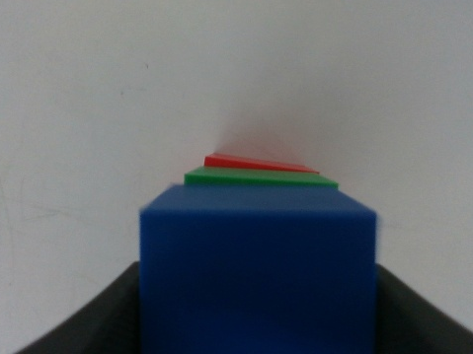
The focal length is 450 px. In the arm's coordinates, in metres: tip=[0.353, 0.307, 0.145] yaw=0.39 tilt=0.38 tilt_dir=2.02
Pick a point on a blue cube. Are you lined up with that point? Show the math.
Blue cube: at (259, 265)
Going straight down, the gripper lands at: (251, 299)
Error right in the picture ≈ 0.001 m
Error up in the picture ≈ 0.011 m
Picture right, in the arm's axes = (cos(yaw), sin(yaw)) = (cos(0.39), sin(0.39)) = (0.925, 0.380)
Picture up, in the arm's axes = (-sin(yaw), cos(yaw)) = (-0.380, 0.925)
Move = error right * picture right + error up * picture up = 0.001 * (0.925, 0.380) + 0.011 * (-0.380, 0.925) = (-0.003, 0.011) m
Target = tip + move = (0.353, 0.307) + (-0.003, 0.011) = (0.350, 0.318) m
Distance to move = sqrt((-0.003)^2 + 0.011^2) = 0.011 m
Lined up (within 0.02 m)? 0.011 < 0.02, so yes
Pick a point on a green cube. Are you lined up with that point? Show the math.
Green cube: at (260, 178)
Going straight down, the gripper lands at: (251, 299)
Error right in the picture ≈ 0.005 m
Error up in the picture ≈ 0.033 m
Picture right, in the arm's axes = (cos(yaw), sin(yaw)) = (cos(0.39), sin(0.39)) = (0.925, 0.380)
Picture up, in the arm's axes = (-sin(yaw), cos(yaw)) = (-0.380, 0.925)
Move = error right * picture right + error up * picture up = 0.005 * (0.925, 0.380) + 0.033 * (-0.380, 0.925) = (-0.008, 0.032) m
Target = tip + move = (0.353, 0.307) + (-0.008, 0.032) = (0.345, 0.339) m
Distance to move = sqrt((-0.008)^2 + 0.032^2) = 0.033 m
Lined up (within 0.02 m)? 0.033 >= 0.02, so no
